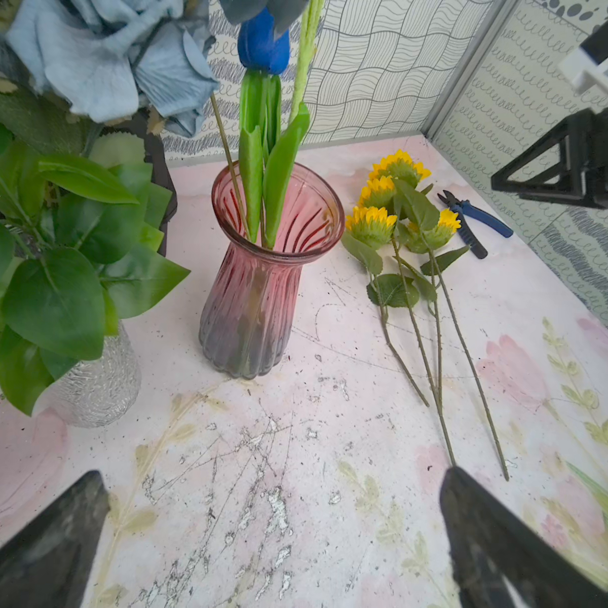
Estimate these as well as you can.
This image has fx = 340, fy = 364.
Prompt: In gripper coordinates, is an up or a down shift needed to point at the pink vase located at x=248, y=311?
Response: down

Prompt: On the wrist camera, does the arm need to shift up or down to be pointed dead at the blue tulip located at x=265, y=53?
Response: up

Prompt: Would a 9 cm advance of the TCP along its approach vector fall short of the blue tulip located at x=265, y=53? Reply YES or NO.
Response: YES

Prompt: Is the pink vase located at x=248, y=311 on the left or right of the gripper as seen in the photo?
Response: left

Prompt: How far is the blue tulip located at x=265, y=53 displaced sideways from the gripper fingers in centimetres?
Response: left: 0.5 cm

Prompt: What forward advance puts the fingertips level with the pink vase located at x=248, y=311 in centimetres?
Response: 20.4 cm

